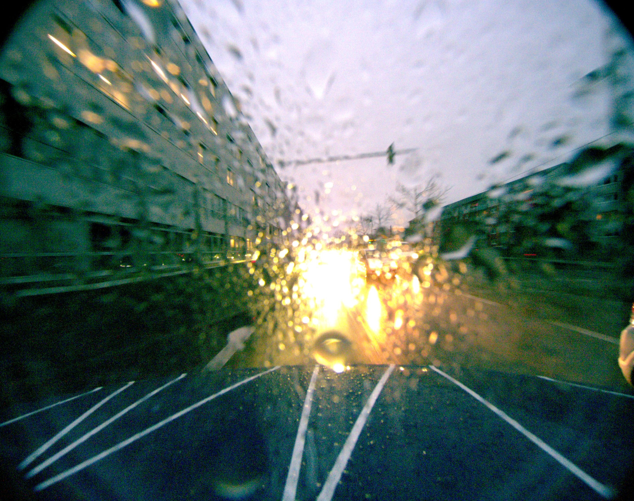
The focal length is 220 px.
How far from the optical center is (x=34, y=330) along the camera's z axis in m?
5.16

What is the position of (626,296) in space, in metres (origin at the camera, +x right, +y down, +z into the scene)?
(2.75, 0.39, 1.99)

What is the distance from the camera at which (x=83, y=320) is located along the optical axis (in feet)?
19.0

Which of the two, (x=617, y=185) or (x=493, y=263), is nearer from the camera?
(x=617, y=185)

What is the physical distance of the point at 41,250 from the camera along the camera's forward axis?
8.44m

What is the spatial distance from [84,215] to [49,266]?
224 cm

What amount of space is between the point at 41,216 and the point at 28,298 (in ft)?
10.1

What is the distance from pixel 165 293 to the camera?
29.9ft

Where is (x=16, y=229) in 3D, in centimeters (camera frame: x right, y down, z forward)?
(-1105, -87, 814)

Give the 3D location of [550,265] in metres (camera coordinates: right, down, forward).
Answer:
(17.71, 0.92, 17.00)

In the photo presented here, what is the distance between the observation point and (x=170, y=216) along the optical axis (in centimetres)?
1418

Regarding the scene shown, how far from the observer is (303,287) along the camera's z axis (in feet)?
35.8

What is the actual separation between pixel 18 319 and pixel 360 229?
44.4m

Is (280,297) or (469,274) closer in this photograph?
(280,297)

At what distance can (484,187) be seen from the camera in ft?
31.3

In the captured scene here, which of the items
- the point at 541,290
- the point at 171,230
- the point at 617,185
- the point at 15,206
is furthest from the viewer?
the point at 171,230

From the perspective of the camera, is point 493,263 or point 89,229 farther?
point 493,263

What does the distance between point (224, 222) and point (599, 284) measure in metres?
23.4

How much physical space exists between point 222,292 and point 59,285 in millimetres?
5883

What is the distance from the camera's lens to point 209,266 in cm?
1873

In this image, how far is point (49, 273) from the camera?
28.0 feet

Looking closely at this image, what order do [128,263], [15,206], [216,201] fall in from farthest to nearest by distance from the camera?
1. [216,201]
2. [128,263]
3. [15,206]

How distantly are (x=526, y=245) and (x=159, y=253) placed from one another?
1863cm
